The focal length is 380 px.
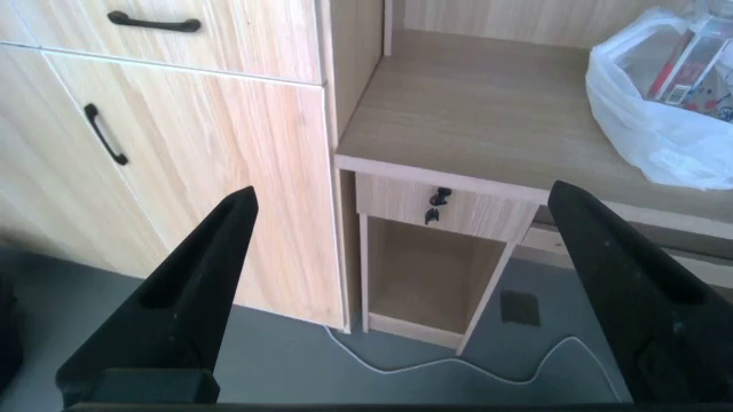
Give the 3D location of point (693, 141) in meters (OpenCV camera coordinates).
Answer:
(0.397, -0.088, 0.457)

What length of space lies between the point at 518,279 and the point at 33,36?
1.146 meters

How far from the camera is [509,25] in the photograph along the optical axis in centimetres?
71.8

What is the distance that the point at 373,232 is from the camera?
74.1cm

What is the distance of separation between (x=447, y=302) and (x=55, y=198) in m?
0.909

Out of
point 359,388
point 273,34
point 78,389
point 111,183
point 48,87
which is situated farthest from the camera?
point 359,388

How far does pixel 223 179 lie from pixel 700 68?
71.2 cm

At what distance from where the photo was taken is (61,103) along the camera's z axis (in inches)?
22.28

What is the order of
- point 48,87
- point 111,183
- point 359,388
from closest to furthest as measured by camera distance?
point 48,87 < point 111,183 < point 359,388

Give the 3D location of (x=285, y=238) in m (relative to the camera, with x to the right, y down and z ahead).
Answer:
(-0.152, 0.048, 0.694)

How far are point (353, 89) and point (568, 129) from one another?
13.12 inches

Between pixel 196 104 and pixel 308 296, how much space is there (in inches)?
19.04

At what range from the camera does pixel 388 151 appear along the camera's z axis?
531 mm

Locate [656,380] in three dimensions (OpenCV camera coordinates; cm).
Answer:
(6.2, 3.6, 8.0)

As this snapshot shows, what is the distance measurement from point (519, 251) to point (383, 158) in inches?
30.28

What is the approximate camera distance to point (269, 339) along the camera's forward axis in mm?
981

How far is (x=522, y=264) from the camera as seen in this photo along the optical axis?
1118 mm

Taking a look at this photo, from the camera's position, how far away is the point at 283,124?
0.503 metres

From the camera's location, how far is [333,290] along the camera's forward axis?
2.615ft

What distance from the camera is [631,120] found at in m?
0.505

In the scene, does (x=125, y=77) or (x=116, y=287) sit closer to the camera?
(x=125, y=77)

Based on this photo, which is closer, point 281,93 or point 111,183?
point 281,93
